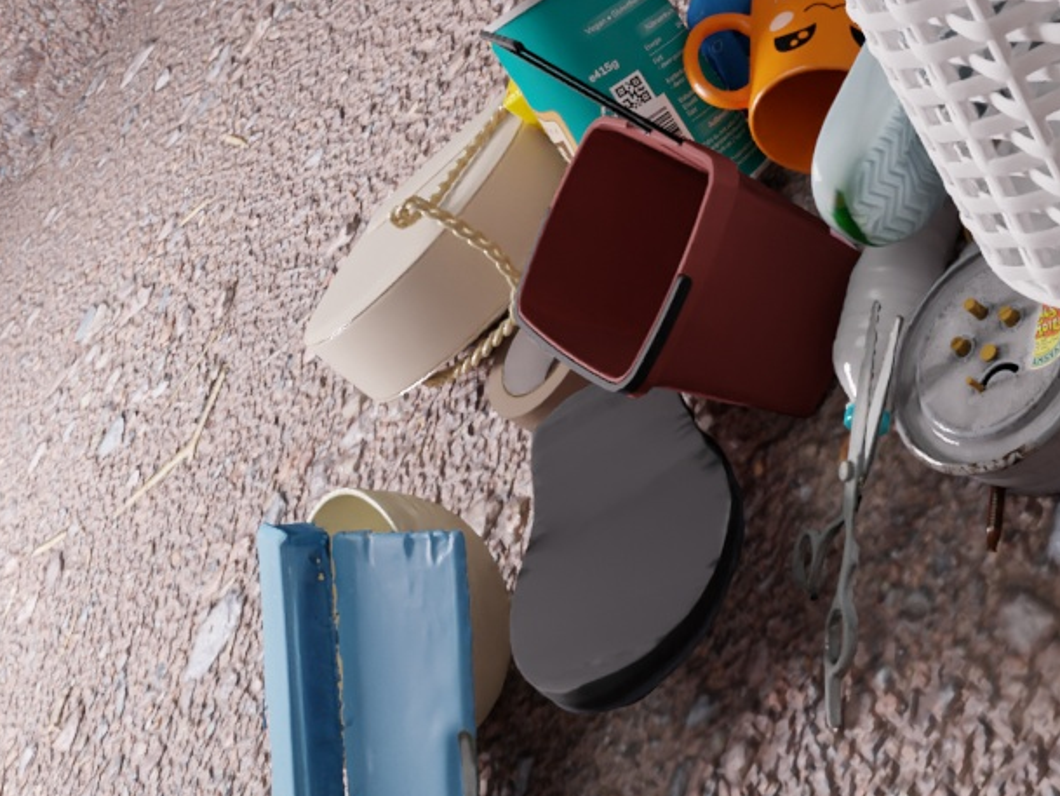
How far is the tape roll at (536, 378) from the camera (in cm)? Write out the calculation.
Edge pixels: (517, 329), (585, 387)
Real size across the view ≈ 5.2 cm
Size in the image = √((585 − 517)² + (387 − 329)²) = 89 px
Focal length ≈ 1600 px
Depth = focal length × real size / size in the image = 1600 × 5.2 / 89 = 93.5 cm
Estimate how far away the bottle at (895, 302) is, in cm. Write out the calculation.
Edge pixels: (953, 206), (836, 379)
Real size across the view ≈ 9.4 cm
Size in the image = √((953 − 836)² + (379 − 206)²) = 209 px
Depth = focal length × real size / size in the image = 1600 × 9.4 / 209 = 72.0 cm
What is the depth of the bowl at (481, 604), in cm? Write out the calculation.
Edge pixels: (334, 489), (501, 693)
Real size across the view ≈ 13.8 cm
Size in the image = √((501 − 334)² + (693 − 489)²) = 264 px
Depth = focal length × real size / size in the image = 1600 × 13.8 / 264 = 83.6 cm
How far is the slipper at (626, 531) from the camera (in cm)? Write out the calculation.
Edge pixels: (597, 387), (597, 712)
Real size across the view ≈ 15.0 cm
Size in the image = 712 − 387 = 325 px
Depth = focal length × real size / size in the image = 1600 × 15.0 / 325 = 73.8 cm
